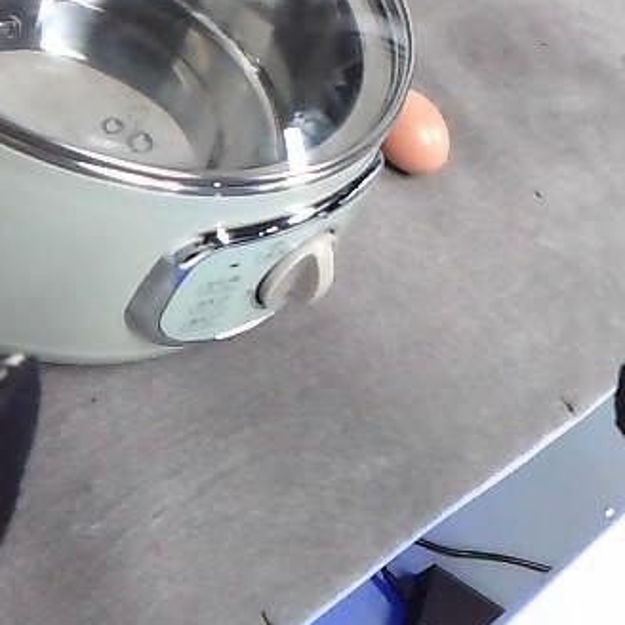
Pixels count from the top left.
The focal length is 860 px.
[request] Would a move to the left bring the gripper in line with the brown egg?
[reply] Nope
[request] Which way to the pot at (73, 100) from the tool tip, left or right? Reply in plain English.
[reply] I'd say left.
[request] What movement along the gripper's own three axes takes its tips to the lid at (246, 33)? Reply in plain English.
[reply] 43 millimetres left, 2 millimetres up and 317 millimetres forward.
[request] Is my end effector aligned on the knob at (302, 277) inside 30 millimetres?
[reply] Nope
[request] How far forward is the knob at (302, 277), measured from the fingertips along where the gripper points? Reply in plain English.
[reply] About 191 millimetres, forward only.
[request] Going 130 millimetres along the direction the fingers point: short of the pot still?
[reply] Yep
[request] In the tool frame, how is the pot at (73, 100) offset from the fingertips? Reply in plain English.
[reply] The fingertips will meet the pot at (73, 100) after a gripper-frame move of 133 millimetres left, 32 millimetres down and 317 millimetres forward.
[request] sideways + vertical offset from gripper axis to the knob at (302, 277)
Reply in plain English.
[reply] The gripper should go 13 millimetres left and 72 millimetres down.
